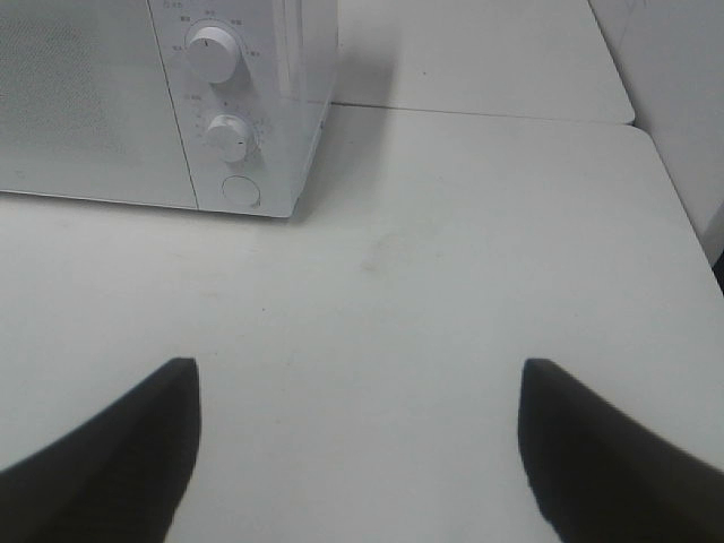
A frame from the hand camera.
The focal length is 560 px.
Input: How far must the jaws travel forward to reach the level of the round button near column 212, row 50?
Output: 13.4in
